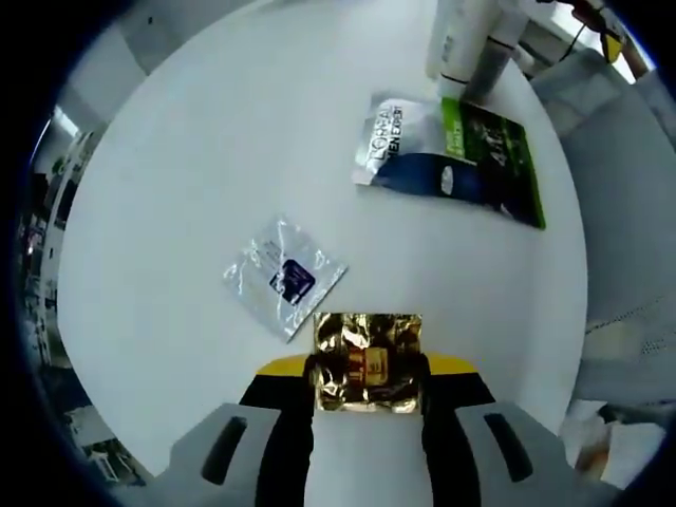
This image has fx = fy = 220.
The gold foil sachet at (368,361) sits 10.7 centimeters from the camera.
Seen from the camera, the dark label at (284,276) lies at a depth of 13.2 centimeters.
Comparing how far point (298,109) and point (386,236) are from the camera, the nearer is point (386,236).
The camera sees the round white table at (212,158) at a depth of 15.5 centimeters.
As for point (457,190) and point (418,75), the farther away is point (418,75).
